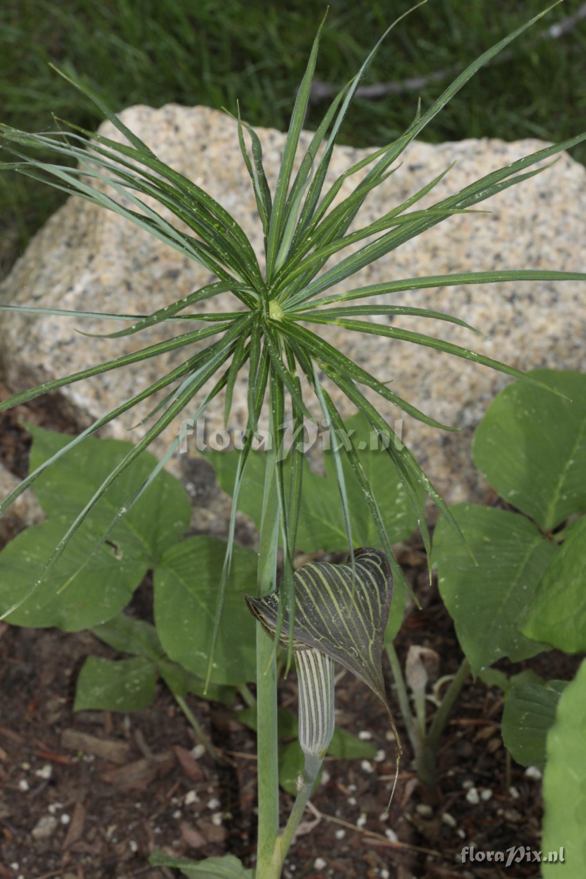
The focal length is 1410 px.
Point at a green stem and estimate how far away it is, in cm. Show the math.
Location: (438, 728)
Endpoints: (420, 779), (464, 657)
Size in pixels = sqrt((464 - 420)^2 + (779 - 657)^2) = 130 px
Real size ≈ 9.6 cm
Depth = focal length * real size / size in pixels = 1410 * 9.6 / 130 = 104.1 cm
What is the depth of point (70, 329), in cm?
120.8
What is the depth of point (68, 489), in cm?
102.6
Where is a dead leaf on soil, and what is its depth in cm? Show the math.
Location: (140, 771)
Endpoints: (102, 780), (174, 760)
Size in pixels = sqrt((174 - 102)^2 + (780 - 760)^2) = 75 px
Real size ≈ 5.8 cm
Depth = focal length * real size / size in pixels = 1410 * 5.8 / 75 = 109.0 cm
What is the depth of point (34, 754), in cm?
109.8
